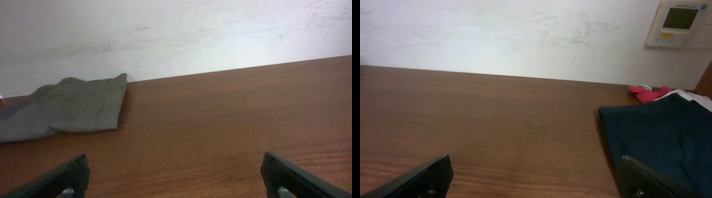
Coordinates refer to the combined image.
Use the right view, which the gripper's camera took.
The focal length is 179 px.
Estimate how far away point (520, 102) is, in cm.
47.9
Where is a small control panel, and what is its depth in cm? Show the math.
Pixel: (679, 22)
Edge pixels: (653, 23), (700, 26)
Size in the image = √((700 - 653)² + (26 - 23)²) = 47 px
Physical size ≈ 14.0 cm
Depth = focal length · physical size / size in the image = 179 · 14.0 / 47 = 53.3 cm
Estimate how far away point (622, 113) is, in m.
0.416
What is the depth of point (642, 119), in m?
0.397
